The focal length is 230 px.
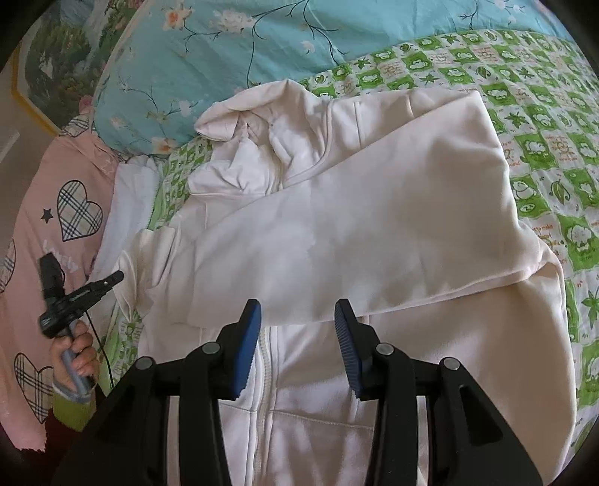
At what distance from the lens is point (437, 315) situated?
12.6 cm

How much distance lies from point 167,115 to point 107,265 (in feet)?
1.559

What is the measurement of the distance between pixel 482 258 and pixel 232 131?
1.479 feet

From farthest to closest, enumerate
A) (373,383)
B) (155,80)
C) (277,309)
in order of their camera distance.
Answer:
1. (155,80)
2. (277,309)
3. (373,383)

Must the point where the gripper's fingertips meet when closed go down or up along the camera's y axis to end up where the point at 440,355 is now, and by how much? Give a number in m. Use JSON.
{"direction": "down", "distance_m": 0.030}

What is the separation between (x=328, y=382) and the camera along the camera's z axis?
156 mm

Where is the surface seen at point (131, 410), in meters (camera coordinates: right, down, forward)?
(-0.051, 0.050, 0.043)

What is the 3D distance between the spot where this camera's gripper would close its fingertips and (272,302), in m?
0.098

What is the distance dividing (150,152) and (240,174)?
0.496 metres

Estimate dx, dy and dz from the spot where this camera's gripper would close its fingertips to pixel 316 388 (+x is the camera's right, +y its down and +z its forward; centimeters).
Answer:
(1.4, 7.5, 2.9)

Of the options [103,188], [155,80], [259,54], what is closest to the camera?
[259,54]

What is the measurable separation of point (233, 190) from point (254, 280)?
0.519 feet

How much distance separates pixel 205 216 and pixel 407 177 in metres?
0.305

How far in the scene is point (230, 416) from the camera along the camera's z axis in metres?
0.178

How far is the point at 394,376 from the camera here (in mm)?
62

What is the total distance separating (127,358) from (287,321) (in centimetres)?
40.9

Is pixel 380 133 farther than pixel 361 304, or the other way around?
pixel 380 133

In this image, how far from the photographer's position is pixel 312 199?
9.98 inches

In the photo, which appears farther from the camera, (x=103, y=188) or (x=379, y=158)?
(x=103, y=188)

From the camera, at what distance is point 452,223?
152 mm

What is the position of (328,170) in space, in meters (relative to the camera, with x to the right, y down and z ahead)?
(0.038, -0.090, 0.258)

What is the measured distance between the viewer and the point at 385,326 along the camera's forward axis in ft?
0.504

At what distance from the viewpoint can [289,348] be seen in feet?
0.631

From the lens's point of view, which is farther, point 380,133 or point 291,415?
point 380,133

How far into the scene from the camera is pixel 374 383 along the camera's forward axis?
0.211ft

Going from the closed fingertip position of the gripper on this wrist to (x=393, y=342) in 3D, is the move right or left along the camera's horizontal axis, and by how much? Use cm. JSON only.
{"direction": "right", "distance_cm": 6.6}

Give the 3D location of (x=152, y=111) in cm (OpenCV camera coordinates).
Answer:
(-37.5, -35.4, 43.5)
